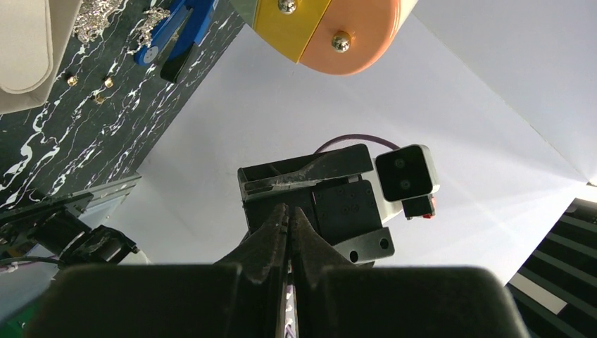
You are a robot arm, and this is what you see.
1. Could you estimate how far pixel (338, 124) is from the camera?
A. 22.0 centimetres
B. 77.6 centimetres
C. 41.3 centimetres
B. 77.6 centimetres
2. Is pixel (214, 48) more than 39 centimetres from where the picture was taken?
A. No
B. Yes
B. Yes
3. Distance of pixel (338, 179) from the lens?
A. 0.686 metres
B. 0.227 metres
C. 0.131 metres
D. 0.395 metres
B. 0.227 metres
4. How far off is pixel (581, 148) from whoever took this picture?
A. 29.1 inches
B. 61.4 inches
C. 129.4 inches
A. 29.1 inches
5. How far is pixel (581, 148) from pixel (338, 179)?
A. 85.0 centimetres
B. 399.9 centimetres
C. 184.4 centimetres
A. 85.0 centimetres
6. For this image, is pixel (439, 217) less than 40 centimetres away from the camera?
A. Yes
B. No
B. No
